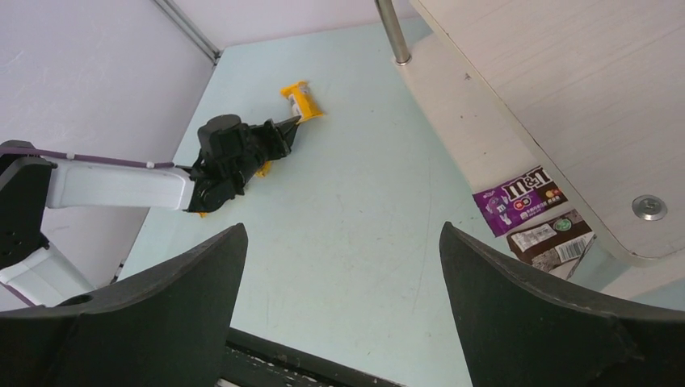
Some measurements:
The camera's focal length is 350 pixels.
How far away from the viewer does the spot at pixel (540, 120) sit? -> Approx. 7.4 inches
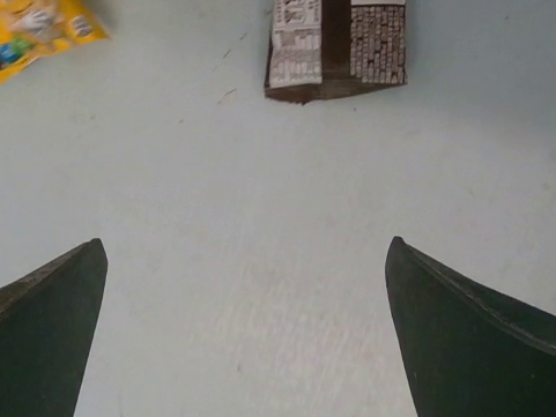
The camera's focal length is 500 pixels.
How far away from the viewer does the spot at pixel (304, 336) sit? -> Approx. 10.2 inches
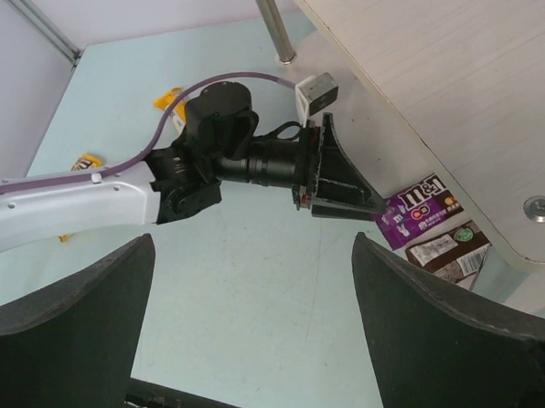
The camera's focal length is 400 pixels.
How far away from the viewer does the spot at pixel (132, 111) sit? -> Approx. 31.8 inches
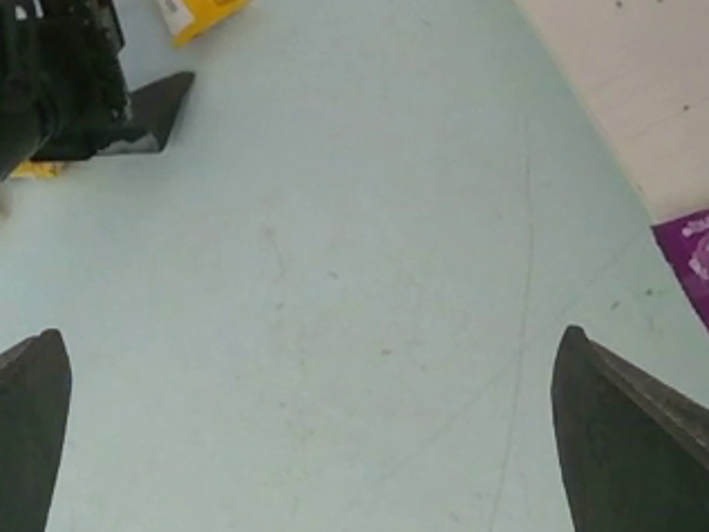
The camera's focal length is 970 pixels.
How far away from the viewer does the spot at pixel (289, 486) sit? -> Approx. 21.8 inches
